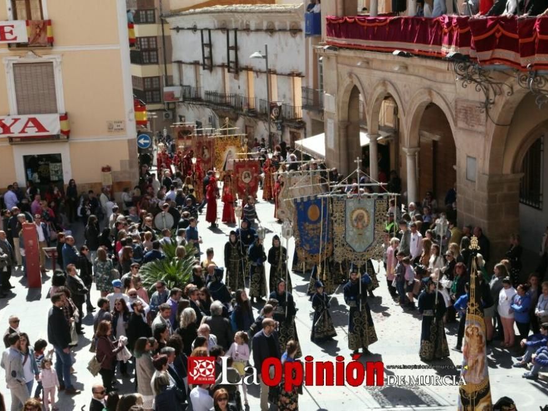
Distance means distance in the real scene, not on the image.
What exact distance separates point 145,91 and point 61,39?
28.5 m

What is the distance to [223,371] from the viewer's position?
450 inches

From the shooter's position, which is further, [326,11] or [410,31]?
[326,11]

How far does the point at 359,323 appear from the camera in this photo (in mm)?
14107

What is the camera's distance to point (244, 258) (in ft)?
58.0

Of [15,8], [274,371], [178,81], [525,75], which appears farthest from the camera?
[178,81]

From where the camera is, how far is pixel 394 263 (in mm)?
17338

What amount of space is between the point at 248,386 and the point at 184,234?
17.5 ft

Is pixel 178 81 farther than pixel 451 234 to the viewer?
Yes

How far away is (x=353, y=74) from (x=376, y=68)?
1.78 metres

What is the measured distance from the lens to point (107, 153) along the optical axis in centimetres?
2718

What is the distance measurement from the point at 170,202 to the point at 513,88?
9272mm

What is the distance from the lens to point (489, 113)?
706 inches

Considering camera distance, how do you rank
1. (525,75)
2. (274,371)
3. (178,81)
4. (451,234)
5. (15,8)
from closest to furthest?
(274,371) < (525,75) < (451,234) < (15,8) < (178,81)

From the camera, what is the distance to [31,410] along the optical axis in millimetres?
9481

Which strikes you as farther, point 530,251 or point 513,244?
point 530,251

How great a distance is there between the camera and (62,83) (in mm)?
26317

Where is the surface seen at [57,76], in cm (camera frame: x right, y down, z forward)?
(-649, -387, 2624)

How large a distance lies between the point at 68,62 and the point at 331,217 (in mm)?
13101

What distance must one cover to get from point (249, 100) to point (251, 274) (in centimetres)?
2845

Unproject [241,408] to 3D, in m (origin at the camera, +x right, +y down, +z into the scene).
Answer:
(-0.44, 2.78, 11.99)

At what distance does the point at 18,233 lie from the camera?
806 inches

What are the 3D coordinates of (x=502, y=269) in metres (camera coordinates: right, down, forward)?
(3.76, 1.06, 14.45)
